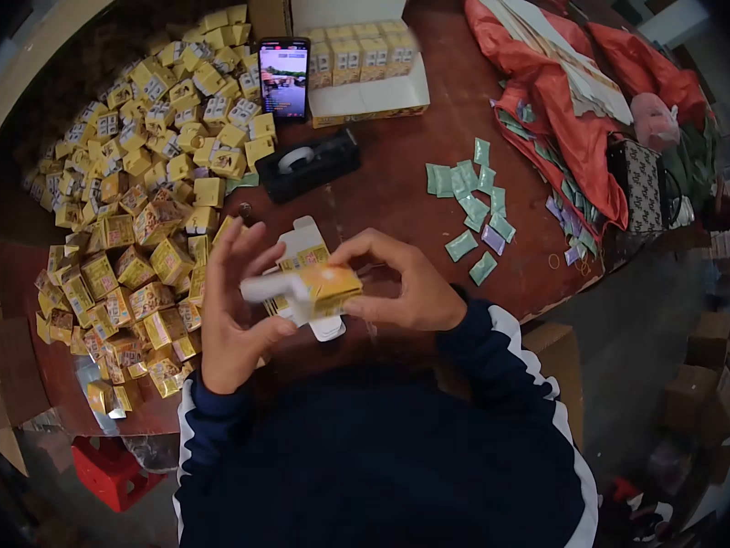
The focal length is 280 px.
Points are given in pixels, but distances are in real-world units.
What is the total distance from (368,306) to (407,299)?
0.036 m

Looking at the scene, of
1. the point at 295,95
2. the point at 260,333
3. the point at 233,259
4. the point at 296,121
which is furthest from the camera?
the point at 296,121

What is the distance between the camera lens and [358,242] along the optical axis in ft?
0.841

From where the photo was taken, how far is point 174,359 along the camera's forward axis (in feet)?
1.072

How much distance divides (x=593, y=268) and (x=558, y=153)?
10.74 inches

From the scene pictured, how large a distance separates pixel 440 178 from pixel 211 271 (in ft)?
1.248

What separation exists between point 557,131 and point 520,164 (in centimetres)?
11.7

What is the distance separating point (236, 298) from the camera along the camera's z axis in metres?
0.256

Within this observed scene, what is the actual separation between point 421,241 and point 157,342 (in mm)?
418

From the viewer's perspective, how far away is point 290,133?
42.3 cm

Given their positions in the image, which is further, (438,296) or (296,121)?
(296,121)

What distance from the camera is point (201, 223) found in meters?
0.359

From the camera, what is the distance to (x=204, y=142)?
1.184 feet

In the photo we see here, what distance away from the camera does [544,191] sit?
1.566 feet

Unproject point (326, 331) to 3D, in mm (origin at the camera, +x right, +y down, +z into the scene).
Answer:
(-54, 80, 387)

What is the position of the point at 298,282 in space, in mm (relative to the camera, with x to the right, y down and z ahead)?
(-58, 7, 240)

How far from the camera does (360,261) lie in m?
0.312

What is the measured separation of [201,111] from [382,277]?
44.2 cm

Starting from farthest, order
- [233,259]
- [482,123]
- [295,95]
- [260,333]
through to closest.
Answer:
[482,123], [295,95], [233,259], [260,333]

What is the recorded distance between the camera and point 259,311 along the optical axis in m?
0.389

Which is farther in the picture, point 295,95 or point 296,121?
point 296,121

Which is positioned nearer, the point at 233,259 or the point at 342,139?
the point at 233,259

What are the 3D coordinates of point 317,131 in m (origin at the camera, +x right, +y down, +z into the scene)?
(-0.081, -0.241, 0.429)
